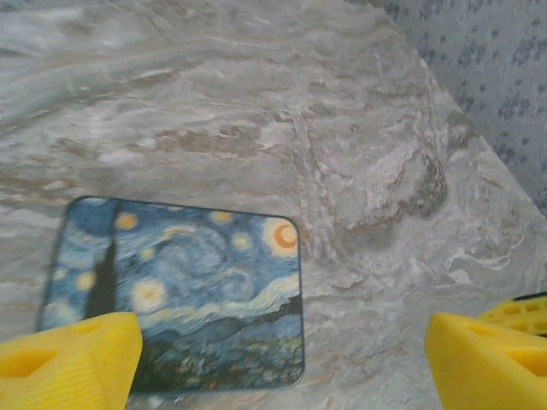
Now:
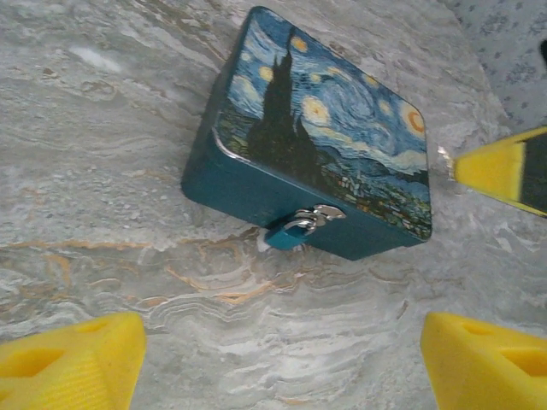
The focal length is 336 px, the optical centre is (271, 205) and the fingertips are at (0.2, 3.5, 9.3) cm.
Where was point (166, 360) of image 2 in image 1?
out of view
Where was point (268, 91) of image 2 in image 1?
[88, 301]
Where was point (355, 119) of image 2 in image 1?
[199, 278]
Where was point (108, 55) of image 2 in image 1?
out of view
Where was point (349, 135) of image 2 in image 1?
[192, 303]
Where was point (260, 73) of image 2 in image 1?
[77, 284]
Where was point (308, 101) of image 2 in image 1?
[139, 287]
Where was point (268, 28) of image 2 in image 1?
[87, 222]
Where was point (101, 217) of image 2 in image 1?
out of view
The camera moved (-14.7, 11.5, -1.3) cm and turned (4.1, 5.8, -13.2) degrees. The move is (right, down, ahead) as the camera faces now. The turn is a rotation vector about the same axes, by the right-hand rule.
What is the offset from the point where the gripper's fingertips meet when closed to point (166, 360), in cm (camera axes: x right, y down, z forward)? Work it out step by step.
Match in image 1: out of view, so can't triangulate
Estimated depth: about 19.5 cm
Right of the camera = (x - centre x) * depth / focal length = (166 - 271) * 19.5 / 336 = -6.1 cm
Down from the camera = (y - centre y) * depth / focal length = (360 - 205) * 19.5 / 336 = 9.0 cm
From the fingertips = (right, down, depth) - fingertips = (-6.1, 9.0, 19.5) - (0.2, 3.5, 9.3) = (-6.3, 5.5, 10.2) cm
Is that point where the fingertips would close? no
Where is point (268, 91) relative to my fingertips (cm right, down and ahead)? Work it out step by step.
Match in image 1: (88, 301)
Lens distortion: small
Corrected for the turn = (88, 301) rotated by (-4.1, -5.8, 13.2) degrees = (15, 282)
Parallax in x = 15 - 268 = -253 px
Pixels from centre = 15 - 271 = -256 px
Depth = (focal length * move right - pixels from centre * move ahead) / parallax = (336 * (-14.7) - (-256) * (-1.3)) / (-253) = (-4939.2 - 332.8) / (-253) = -5272 / (-253) = 20.8 cm
Right of the camera = (x - centre x) * depth / focal length = (268 - 271) * 20.8 / 336 = -0.2 cm
Down from the camera = (y - centre y) * depth / focal length = (91 - 205) * 20.8 / 336 = -7.1 cm
From the fingertips = (right, down, depth) - fingertips = (-0.2, -7.1, 20.8) - (0.2, 3.5, 9.3) = (-0.4, -10.6, 11.5) cm
Is that point where the fingertips would close? no
